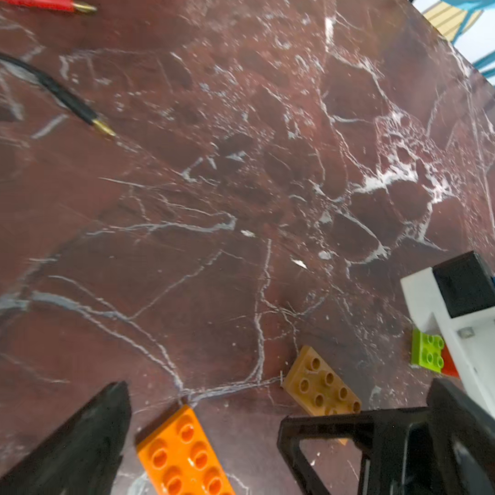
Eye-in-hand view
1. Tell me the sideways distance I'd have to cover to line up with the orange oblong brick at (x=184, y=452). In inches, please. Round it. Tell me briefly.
Probably 2 inches left.
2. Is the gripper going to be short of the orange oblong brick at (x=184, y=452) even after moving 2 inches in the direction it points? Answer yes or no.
No
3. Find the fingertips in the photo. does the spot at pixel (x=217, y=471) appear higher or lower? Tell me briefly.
The spot at pixel (x=217, y=471) is lower in the photo.
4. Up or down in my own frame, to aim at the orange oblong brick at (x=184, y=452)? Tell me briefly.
It has to go down to point at the orange oblong brick at (x=184, y=452).
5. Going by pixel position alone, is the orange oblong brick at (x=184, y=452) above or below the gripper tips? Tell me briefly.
The orange oblong brick at (x=184, y=452) appears below the gripper tips in the camera image.
